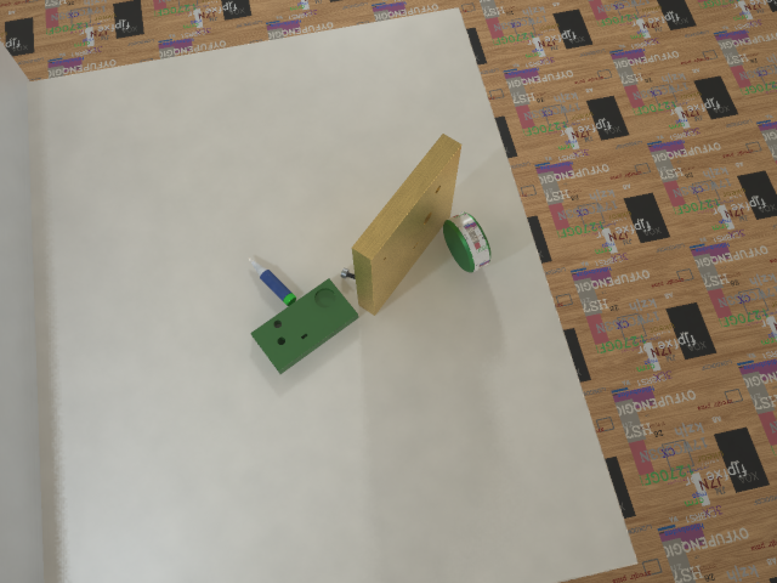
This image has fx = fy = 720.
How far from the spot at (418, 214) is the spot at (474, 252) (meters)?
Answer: 0.12
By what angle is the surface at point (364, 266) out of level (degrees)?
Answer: 90
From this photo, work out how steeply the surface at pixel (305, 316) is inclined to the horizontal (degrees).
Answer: 0
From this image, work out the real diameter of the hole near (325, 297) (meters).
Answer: 0.03
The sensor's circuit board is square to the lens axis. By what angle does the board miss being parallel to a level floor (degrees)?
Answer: 22
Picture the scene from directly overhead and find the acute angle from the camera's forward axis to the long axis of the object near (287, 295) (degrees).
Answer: 43
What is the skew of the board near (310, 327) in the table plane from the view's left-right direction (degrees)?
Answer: 38
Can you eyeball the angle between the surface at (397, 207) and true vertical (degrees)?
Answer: 90
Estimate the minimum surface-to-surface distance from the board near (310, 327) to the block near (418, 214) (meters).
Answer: 0.01
